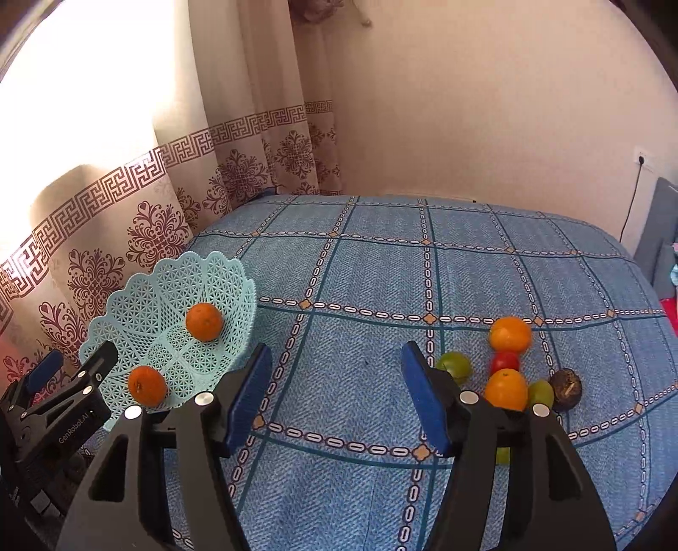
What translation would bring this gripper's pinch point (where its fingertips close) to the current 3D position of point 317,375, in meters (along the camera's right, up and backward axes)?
(-0.017, -0.044, -0.079)

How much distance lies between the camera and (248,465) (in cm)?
14.9

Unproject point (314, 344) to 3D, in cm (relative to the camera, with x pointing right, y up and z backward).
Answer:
(-2.0, -5.9, -23.2)

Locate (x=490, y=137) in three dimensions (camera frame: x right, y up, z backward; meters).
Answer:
(0.591, 0.546, -0.764)

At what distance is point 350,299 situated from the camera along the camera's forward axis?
26.9cm

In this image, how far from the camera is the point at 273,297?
28.2 cm

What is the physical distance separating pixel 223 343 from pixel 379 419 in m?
0.164

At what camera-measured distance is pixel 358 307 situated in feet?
0.854

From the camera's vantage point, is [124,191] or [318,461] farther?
[124,191]

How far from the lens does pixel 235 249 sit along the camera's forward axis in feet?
1.188

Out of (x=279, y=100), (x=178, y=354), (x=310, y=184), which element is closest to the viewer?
(x=178, y=354)

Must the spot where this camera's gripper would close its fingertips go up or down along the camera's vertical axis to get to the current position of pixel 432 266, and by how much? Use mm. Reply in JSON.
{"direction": "up", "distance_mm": 52}

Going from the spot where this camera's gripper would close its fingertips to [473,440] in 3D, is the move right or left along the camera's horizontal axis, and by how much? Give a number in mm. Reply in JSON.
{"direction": "right", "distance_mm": 36}

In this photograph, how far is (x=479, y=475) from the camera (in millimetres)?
42

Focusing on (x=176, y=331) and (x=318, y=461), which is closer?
(x=318, y=461)

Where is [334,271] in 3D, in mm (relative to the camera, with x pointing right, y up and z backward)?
(-2, 10, -301)

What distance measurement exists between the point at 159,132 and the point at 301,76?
2.150ft

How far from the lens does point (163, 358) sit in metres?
0.222

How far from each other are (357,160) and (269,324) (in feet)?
3.081

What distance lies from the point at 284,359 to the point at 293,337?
0.024m

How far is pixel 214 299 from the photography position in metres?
0.267

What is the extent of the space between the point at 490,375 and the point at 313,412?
146 mm

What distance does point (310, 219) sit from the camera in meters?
0.407

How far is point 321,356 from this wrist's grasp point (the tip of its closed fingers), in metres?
0.098

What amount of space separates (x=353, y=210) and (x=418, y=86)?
0.728 meters

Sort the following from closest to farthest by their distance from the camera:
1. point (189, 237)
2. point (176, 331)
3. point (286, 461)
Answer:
point (286, 461), point (176, 331), point (189, 237)

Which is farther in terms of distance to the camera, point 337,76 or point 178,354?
point 337,76
